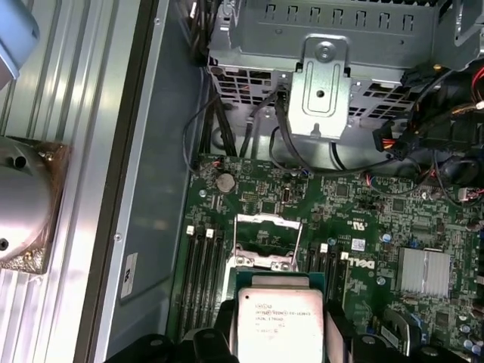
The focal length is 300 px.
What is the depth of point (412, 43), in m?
0.240
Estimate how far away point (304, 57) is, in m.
0.248
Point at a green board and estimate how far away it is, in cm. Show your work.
Position in the image: (338, 211)
Edges: (179, 247), (477, 258)
Apparent size = √((477 - 179)² + (258 - 247)²) = 298 px
Actual size ≈ 30.3 cm
Depth = focal length × actual size / apparent size = 300 × 30.3 / 298 = 30.5 cm
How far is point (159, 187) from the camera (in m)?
0.238
